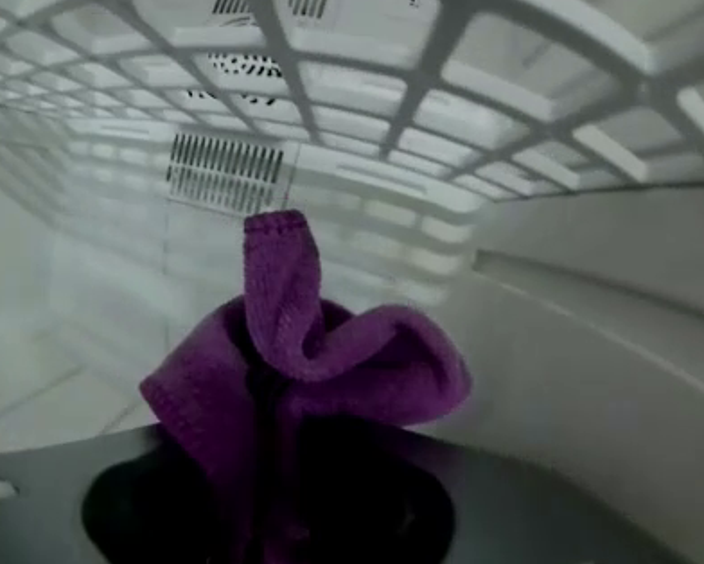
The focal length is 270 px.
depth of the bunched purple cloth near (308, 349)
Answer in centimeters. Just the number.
8.2

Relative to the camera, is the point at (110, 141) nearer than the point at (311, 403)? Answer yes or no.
no

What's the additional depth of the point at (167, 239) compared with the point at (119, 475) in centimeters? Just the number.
12.4

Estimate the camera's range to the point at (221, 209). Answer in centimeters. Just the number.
16.3

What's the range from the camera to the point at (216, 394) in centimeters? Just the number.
7.2

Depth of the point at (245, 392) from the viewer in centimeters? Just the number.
7.9

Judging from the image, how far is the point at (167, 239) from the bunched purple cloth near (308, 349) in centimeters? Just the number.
15.5

